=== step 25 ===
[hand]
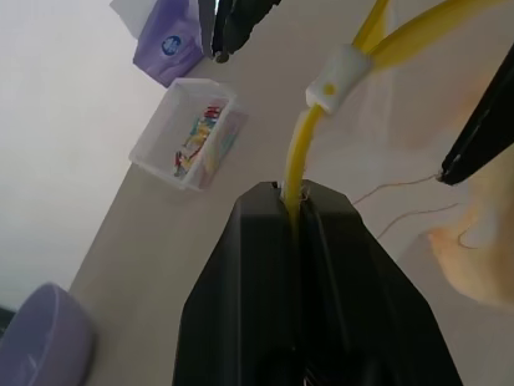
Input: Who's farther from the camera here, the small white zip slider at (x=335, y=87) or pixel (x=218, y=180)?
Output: pixel (x=218, y=180)
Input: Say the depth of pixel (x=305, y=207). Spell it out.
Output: eight centimetres
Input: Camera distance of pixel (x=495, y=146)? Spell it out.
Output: nine centimetres
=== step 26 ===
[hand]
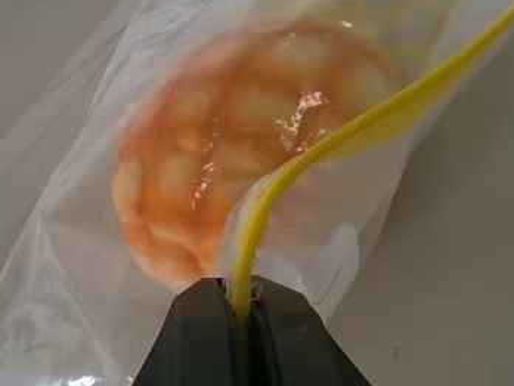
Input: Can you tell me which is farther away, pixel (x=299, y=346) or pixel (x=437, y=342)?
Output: pixel (x=437, y=342)
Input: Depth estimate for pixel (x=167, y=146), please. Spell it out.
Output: sixteen centimetres
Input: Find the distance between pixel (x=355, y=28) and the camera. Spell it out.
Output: eighteen centimetres
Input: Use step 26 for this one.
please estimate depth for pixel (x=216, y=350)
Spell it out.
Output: seven centimetres
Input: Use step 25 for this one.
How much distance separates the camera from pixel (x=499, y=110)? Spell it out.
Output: eight centimetres
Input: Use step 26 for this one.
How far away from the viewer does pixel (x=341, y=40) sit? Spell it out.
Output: seventeen centimetres
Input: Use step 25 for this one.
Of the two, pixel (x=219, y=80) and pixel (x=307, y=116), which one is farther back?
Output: pixel (x=219, y=80)
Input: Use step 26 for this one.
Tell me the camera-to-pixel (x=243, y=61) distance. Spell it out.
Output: seventeen centimetres
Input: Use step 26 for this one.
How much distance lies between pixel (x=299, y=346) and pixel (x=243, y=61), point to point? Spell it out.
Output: eleven centimetres
